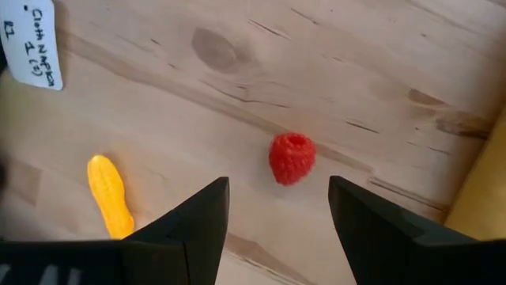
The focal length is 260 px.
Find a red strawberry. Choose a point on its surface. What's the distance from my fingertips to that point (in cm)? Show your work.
Where the fingertips would meet: at (283, 186), depth: about 10.9 cm
Red strawberry: at (292, 153), depth: about 12.4 cm
Ahead = object depth - fingertip depth = 12.4 - 10.9 = 1.5 cm
Right of the fingertips: about 0.6 cm
Down from the fingertips: about -1.3 cm
Total distance = sqrt(ahead^2 + right^2 + down^2) = sqrt(1.5^2 + 0.6^2 + (-1.3)^2) = 2.1 cm
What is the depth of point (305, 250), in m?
0.157
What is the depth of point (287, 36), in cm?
12.6
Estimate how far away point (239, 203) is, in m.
0.154
